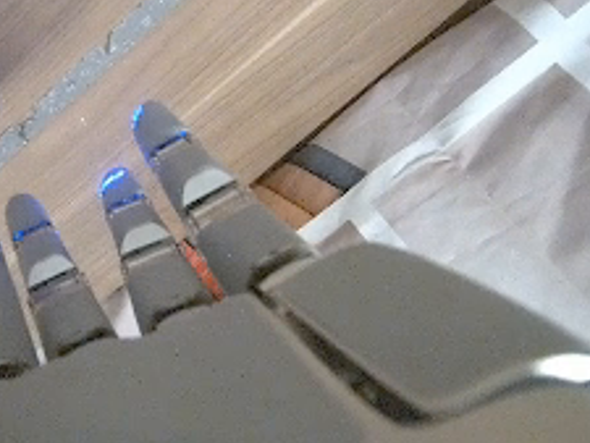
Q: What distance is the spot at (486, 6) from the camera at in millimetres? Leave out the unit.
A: 488
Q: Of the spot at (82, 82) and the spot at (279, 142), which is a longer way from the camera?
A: spot at (279, 142)
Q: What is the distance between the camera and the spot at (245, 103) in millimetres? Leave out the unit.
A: 397
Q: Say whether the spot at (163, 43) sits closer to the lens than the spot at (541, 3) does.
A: yes
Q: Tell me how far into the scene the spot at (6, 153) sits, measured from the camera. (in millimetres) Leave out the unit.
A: 274
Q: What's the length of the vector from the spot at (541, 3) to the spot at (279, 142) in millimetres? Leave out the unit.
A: 181
